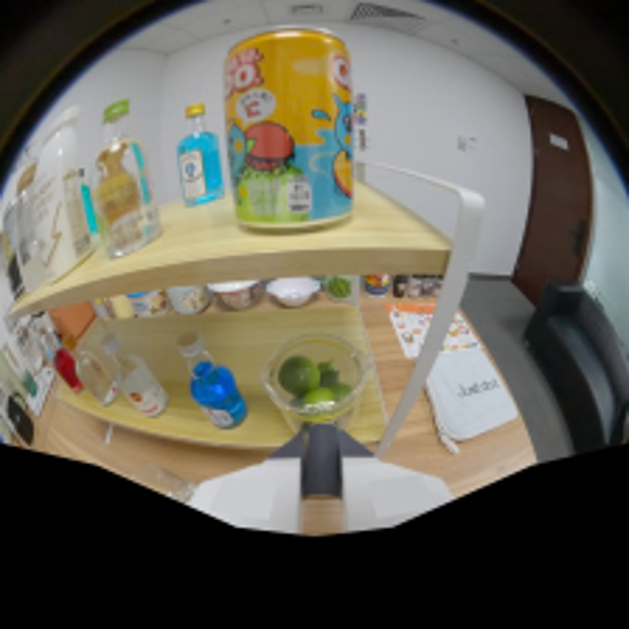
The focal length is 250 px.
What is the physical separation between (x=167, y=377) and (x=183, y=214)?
18.9 centimetres

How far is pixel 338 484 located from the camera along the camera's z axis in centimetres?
9.3

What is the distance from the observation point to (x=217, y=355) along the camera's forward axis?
0.27 m

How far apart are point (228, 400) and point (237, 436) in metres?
0.04

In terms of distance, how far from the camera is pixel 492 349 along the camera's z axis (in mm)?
1398

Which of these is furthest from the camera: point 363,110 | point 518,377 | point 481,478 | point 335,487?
point 363,110

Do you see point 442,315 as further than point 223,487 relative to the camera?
Yes

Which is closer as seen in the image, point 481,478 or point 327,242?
point 327,242

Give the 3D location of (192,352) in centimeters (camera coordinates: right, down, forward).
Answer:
(-8.2, 2.4, 15.0)

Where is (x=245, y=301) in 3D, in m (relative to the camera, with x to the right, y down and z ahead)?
(-0.167, -0.035, 0.578)

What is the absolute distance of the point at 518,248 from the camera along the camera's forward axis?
1.93 metres

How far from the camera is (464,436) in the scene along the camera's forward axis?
0.30 m

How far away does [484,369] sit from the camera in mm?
404

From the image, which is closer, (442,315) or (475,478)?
(442,315)

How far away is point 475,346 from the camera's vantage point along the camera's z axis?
1.566 feet

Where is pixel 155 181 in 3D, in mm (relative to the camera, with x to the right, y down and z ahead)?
(-1248, -1064, 1393)

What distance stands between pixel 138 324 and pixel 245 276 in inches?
13.95

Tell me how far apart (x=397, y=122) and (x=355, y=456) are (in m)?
2.05

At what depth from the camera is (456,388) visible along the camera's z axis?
1.229 feet

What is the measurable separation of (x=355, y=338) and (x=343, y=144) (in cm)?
23.5

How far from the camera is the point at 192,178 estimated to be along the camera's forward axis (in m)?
0.16

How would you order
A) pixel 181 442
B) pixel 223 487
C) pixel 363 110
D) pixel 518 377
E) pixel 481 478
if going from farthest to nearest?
pixel 363 110, pixel 518 377, pixel 181 442, pixel 481 478, pixel 223 487

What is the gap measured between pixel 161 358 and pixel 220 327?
92 mm
